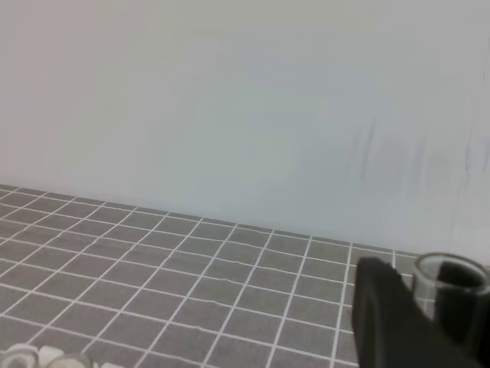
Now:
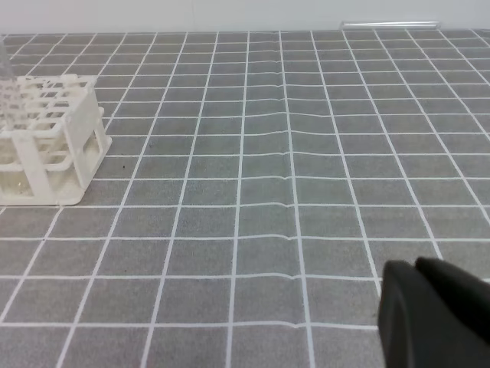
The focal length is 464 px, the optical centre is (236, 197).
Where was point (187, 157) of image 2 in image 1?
out of view
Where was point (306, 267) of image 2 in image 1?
out of view
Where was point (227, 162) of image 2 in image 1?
out of view
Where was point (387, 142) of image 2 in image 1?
out of view
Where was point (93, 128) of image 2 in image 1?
out of view
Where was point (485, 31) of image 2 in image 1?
out of view
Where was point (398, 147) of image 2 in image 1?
out of view
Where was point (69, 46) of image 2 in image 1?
[280, 257]
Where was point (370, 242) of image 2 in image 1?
out of view
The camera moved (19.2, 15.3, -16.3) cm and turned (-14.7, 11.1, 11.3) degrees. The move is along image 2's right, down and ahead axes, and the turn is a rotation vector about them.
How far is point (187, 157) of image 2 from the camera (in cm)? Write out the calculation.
Match in image 1: out of view, so can't triangulate
Depth ≈ 43.7 cm
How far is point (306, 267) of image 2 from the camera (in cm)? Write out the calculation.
Match in image 1: out of view, so can't triangulate
Depth ≈ 31.8 cm
